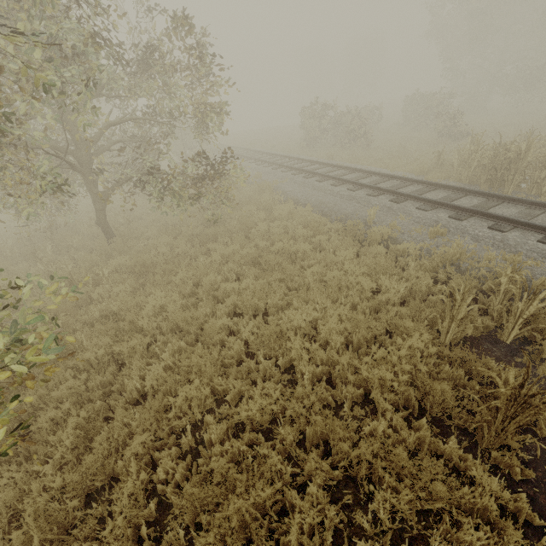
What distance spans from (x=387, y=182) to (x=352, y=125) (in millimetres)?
9988

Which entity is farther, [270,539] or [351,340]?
[351,340]

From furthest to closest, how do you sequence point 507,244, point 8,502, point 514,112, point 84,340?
point 514,112 → point 507,244 → point 84,340 → point 8,502

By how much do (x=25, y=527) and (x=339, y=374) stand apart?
4144mm

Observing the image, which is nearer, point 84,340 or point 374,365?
point 374,365

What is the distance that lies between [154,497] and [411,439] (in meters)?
3.20

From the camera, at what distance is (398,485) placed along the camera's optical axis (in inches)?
119

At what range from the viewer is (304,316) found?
5277 millimetres

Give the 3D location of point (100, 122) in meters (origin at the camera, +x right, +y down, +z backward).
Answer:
(-14.25, -12.42, -22.52)

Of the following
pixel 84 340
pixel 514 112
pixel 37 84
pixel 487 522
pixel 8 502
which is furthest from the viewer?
pixel 514 112

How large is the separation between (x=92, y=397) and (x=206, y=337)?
208 cm

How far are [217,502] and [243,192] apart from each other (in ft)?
37.7

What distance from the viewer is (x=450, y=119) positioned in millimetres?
17094

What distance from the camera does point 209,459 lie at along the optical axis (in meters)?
3.69

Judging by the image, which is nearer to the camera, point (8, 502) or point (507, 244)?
point (8, 502)

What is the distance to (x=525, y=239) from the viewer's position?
20.8ft

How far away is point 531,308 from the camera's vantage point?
4.38 m

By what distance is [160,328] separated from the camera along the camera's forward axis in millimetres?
6066

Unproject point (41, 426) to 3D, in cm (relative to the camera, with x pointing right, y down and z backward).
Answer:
(-341, 227, -402)

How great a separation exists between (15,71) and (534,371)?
31.1ft

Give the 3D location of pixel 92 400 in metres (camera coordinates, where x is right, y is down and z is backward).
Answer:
(-3.05, 2.16, -4.62)

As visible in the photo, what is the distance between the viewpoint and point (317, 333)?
214 inches

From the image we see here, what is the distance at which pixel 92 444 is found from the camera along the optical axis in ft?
12.2
